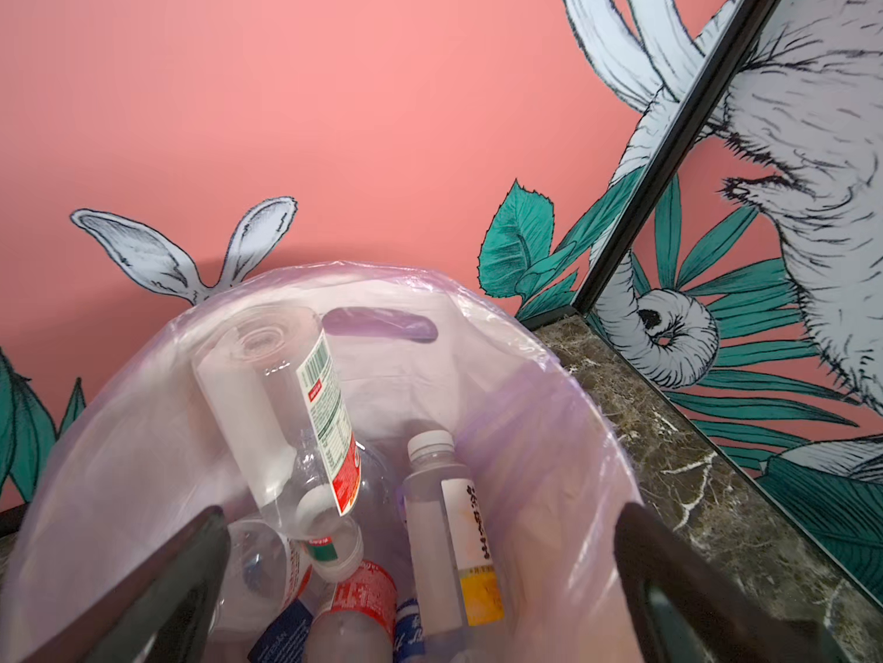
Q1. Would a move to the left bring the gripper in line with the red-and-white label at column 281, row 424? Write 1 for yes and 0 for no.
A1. 1

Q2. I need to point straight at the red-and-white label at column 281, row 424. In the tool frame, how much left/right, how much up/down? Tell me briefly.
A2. You'd move 7.1 cm to the left and 6.3 cm down.

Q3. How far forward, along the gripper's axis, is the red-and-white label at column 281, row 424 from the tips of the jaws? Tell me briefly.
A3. Something like 10.1 cm.

